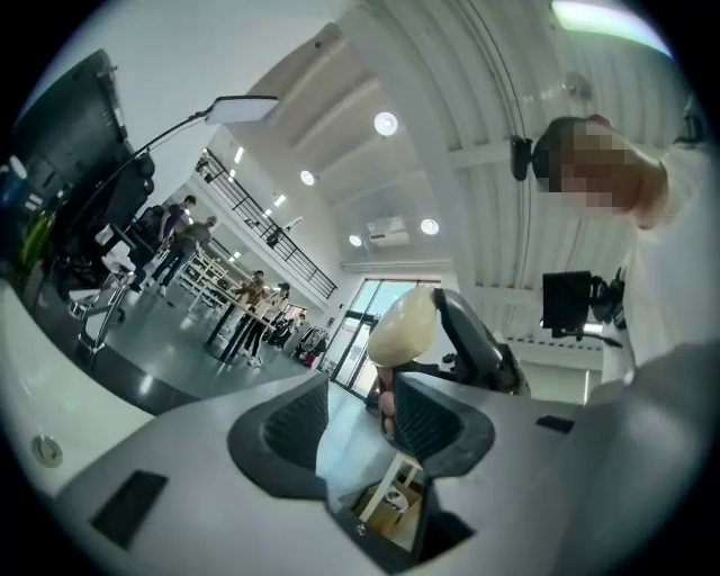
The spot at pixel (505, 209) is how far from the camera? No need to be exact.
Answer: Approximately 1.3 m
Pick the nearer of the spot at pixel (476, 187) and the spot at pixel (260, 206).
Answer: The spot at pixel (476, 187)
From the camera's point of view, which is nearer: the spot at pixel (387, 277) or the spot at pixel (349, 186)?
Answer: The spot at pixel (349, 186)
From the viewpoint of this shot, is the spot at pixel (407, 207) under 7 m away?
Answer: Yes
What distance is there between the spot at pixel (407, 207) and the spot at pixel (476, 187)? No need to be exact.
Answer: Approximately 3.9 m
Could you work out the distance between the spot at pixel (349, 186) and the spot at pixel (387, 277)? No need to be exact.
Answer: Approximately 3.5 m
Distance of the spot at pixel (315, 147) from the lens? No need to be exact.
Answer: Approximately 4.5 m
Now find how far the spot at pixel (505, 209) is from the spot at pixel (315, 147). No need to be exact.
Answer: Approximately 5.8 m
